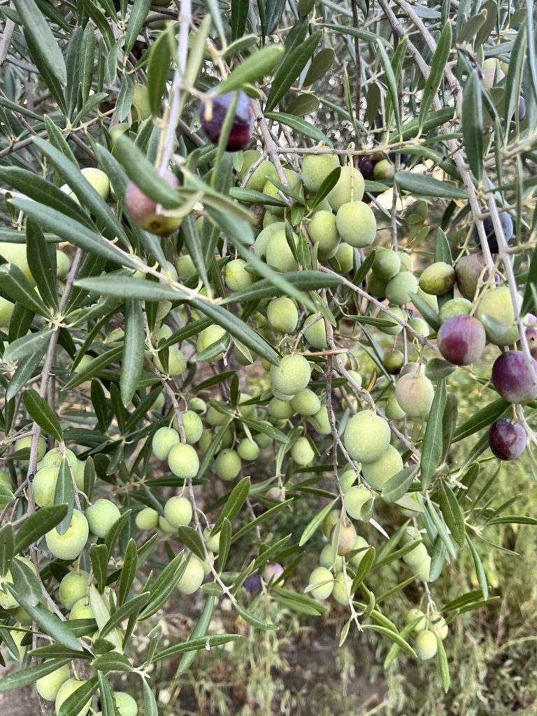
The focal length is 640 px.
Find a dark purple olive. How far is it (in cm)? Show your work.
Pixel: (218, 118)
Endpoints: (210, 101), (249, 142)
Apparent size = √((249 − 210)² + (142 − 101)²) = 57 px
Actual size ≈ 1.9 cm
Depth = focal length × actual size ÷ apparent size = 640 × 1.9 ÷ 57 = 21.3 cm
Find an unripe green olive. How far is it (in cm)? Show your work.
Pixel: (498, 316)
Endpoints: (493, 289), (504, 345)
Apparent size = √((504 − 493)² + (345 − 289)²) = 57 px
Actual size ≈ 2.3 cm
Depth = focal length × actual size ÷ apparent size = 640 × 2.3 ÷ 57 = 25.8 cm
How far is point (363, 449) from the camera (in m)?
0.34
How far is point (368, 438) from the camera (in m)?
0.34
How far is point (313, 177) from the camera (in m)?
0.33
